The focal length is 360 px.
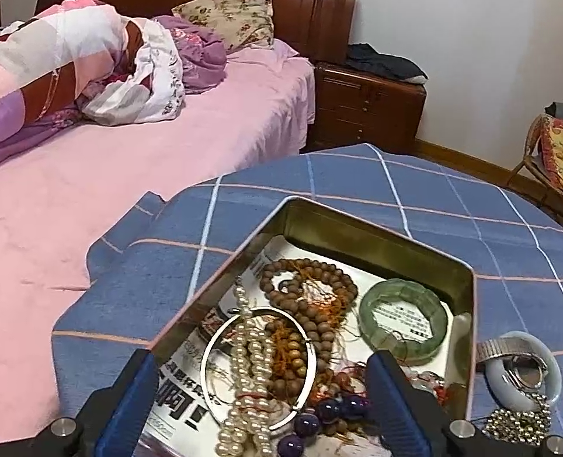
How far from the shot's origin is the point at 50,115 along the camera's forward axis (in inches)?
28.29

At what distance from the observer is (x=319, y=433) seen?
16.5 cm

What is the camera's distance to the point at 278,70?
55.24 inches

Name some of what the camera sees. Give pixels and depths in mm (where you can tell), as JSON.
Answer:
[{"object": "pearl necklace", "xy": [249, 414]}, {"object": "pink tin box", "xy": [374, 236], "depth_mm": 254}, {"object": "wooden nightstand", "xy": [368, 101], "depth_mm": 1595}, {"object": "green bangle", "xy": [405, 317]}, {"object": "silver bangle", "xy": [211, 355]}]

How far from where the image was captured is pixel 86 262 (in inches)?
16.04

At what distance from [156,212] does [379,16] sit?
178.7 centimetres

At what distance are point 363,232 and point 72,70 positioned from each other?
0.80 meters

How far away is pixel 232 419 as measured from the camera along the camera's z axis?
0.15 m

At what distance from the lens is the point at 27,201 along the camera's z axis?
522 mm

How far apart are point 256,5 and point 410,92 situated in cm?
82.5

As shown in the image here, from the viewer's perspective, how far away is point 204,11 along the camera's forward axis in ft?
4.80

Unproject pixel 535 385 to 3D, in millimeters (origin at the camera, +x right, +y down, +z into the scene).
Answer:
(189, 108, 196)

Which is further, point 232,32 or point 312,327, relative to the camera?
point 232,32

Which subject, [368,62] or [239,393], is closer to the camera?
[239,393]

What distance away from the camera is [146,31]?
37.04 inches

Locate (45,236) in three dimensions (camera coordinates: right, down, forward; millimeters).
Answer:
(-355, 5, 460)

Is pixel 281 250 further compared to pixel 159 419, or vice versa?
pixel 281 250

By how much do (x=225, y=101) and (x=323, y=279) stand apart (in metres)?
0.89
